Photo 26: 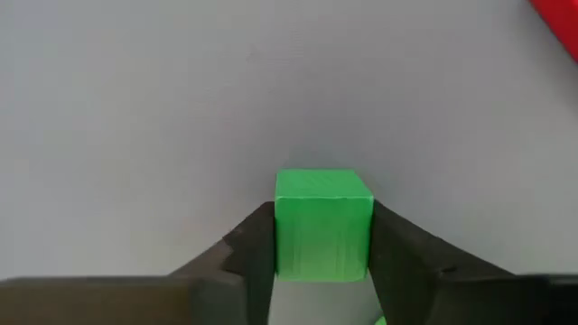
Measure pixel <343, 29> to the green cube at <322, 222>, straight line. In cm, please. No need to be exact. 8
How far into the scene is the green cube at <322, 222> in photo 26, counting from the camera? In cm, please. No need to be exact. 9
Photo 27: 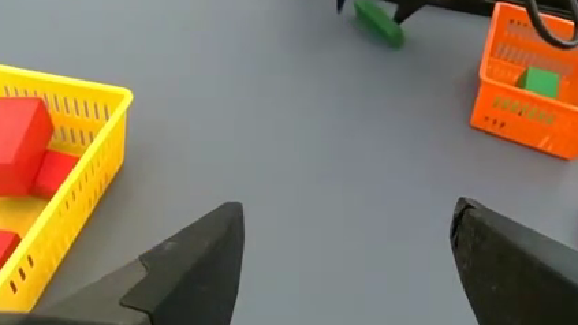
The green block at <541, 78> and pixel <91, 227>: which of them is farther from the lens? green block at <541, 78>
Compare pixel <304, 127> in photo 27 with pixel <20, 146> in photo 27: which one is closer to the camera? pixel <20, 146> in photo 27
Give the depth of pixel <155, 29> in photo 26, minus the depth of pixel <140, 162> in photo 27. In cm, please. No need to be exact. -22
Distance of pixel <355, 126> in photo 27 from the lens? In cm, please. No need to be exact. 38
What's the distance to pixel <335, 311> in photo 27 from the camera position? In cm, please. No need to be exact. 26
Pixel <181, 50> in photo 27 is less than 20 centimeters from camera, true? No.
